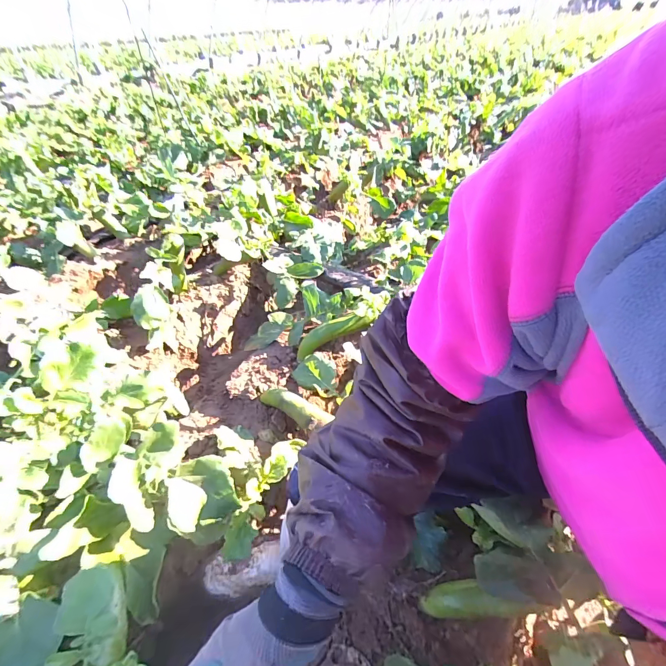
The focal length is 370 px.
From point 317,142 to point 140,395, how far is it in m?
1.546

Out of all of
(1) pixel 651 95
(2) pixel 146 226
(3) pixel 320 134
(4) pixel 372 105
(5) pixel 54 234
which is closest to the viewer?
(1) pixel 651 95

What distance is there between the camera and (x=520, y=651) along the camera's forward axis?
20.90 inches

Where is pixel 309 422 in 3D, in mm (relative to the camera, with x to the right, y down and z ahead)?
(-46, 175, 720)

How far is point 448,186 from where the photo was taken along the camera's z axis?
1381 mm

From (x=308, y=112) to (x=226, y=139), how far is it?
0.615 m

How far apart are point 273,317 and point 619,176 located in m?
0.923

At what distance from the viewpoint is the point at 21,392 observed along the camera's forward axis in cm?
62.1

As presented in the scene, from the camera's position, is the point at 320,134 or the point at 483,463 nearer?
the point at 483,463

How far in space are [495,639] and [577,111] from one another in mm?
615

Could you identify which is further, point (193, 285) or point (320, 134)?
point (320, 134)

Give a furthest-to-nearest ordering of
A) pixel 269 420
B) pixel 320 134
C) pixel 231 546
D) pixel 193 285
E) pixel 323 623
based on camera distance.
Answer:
1. pixel 320 134
2. pixel 193 285
3. pixel 269 420
4. pixel 231 546
5. pixel 323 623

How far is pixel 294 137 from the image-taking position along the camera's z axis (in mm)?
2136

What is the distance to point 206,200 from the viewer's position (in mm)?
1651

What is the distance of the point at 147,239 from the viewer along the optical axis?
1.391 m

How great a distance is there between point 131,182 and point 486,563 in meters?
1.876

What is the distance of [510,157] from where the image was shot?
0.173 m

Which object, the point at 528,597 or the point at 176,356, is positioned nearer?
the point at 528,597

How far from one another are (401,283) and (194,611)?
2.753 ft

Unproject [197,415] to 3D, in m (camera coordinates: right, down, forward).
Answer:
(-0.309, 0.187, 0.834)

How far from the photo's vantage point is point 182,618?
590 millimetres

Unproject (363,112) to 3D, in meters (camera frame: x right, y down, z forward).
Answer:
(0.183, -1.320, 2.197)

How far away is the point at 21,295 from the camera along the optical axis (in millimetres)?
1147
